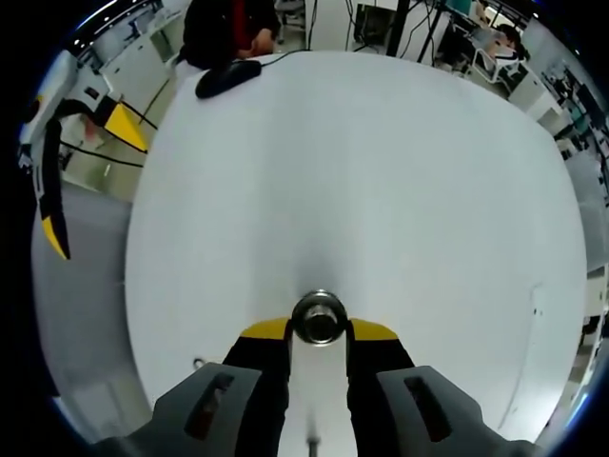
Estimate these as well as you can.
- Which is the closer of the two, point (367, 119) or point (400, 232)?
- Point (400, 232).
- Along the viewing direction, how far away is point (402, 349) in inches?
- About 2.7 in.
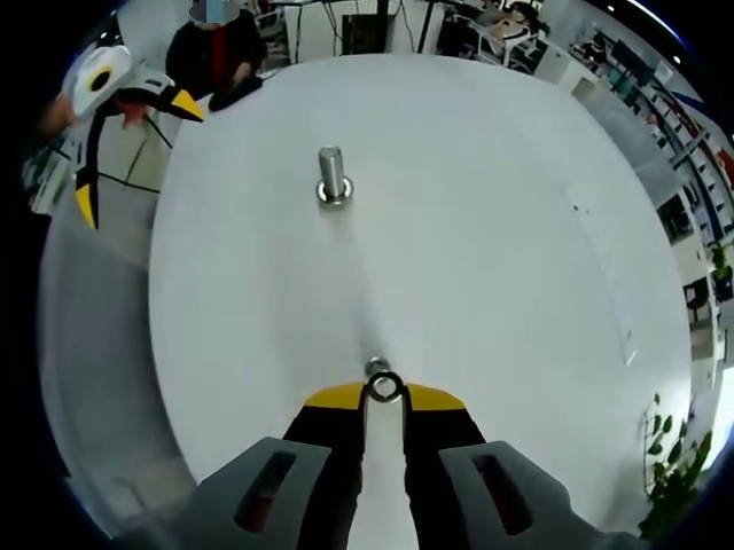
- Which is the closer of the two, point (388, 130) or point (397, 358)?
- Point (397, 358).
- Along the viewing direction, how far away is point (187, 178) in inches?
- About 9.4 in.
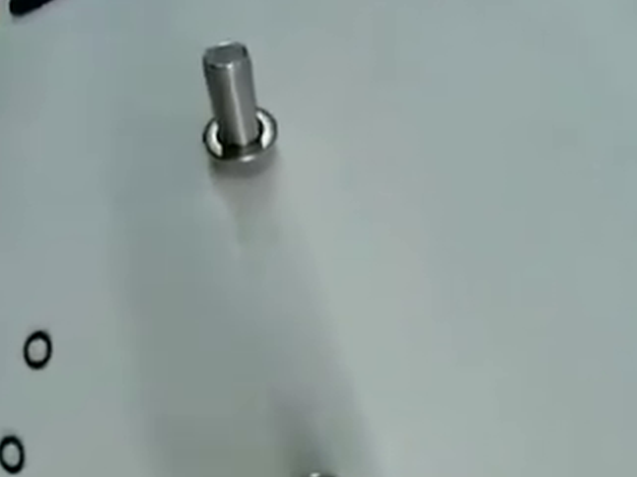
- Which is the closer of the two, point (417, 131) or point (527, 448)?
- Point (527, 448).
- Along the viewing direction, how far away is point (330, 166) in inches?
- About 8.2 in.
